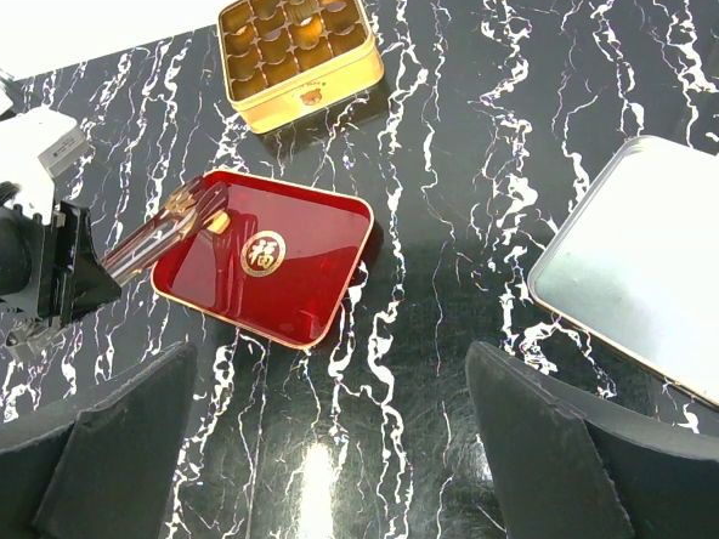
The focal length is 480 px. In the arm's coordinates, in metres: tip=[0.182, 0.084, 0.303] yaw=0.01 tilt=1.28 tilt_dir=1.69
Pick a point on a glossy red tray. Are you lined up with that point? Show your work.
Glossy red tray: at (272, 276)
Spot straight below the gripper: (454, 437)
Offset right in the image: about -0.175 m
Offset up in the image: about 0.175 m
Image right, in the arm's axes = (cos(yaw), sin(yaw)) = (cos(0.01), sin(0.01)) = (1.000, 0.010)
Image up, in the arm's axes = (-sin(yaw), cos(yaw)) = (-0.010, 1.000)
Move = offset right * image right + offset up * image up = -0.175 * (1.000, 0.010) + 0.175 * (-0.010, 1.000) = (-0.177, 0.173) m
New position = tip + move = (0.182, 0.084) + (-0.177, 0.173) = (0.005, 0.257) m
Distance to move = sqrt((-0.177)^2 + 0.173^2) = 0.248 m
Lined up (within 0.02 m)? 0.248 >= 0.02, so no
